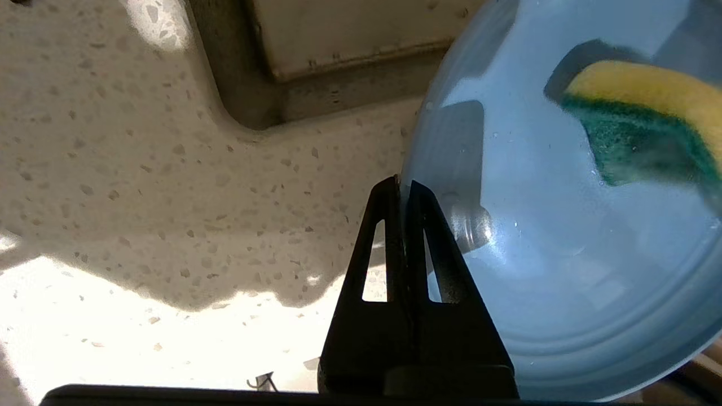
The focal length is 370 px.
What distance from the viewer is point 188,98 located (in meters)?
0.125

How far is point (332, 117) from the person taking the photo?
0.459ft

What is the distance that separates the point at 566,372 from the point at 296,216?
0.150m

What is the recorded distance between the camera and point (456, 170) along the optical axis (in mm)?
135

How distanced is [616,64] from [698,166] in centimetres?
7.2

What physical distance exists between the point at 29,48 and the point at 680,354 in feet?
0.934

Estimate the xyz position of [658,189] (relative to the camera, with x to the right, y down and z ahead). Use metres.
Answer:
(0.134, -0.008, 0.165)

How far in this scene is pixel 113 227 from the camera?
12.9 cm

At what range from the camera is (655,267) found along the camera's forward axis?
18.0 cm

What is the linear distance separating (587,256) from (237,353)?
164 millimetres

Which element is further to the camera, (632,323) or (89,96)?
(632,323)

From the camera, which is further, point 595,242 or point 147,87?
point 595,242

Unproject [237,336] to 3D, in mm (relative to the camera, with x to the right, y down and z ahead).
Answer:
(-52, 54, 154)

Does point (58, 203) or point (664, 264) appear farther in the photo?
point (664, 264)

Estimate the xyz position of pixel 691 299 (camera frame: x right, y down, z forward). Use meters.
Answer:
(0.162, 0.045, 0.180)

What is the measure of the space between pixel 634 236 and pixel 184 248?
200 mm

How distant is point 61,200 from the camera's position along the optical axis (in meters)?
0.123

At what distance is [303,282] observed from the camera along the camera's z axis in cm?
15.4

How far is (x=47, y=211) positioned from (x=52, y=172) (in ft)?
0.045

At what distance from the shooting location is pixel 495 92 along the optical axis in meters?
0.127

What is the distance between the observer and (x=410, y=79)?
14.8 cm
